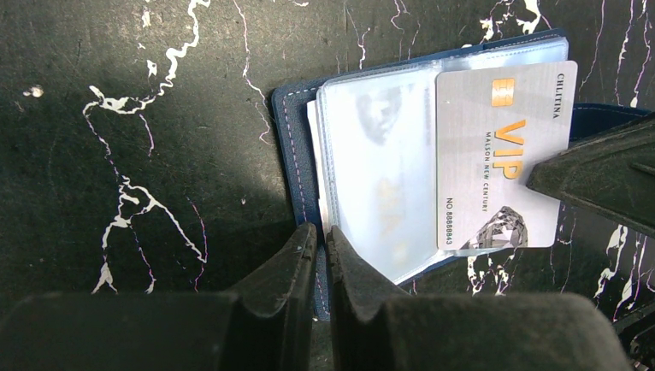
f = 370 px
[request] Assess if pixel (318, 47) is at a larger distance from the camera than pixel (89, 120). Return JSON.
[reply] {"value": true}
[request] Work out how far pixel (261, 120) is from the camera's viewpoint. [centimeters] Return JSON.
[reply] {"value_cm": 13.4}
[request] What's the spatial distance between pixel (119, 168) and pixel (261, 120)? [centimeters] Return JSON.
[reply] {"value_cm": 5.0}
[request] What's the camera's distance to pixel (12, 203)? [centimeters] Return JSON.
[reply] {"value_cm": 10.8}
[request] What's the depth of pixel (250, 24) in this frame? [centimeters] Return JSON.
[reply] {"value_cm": 12.5}
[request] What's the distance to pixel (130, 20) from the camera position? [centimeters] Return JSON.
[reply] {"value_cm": 11.0}
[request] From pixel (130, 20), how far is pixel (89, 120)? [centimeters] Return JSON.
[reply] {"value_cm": 3.3}
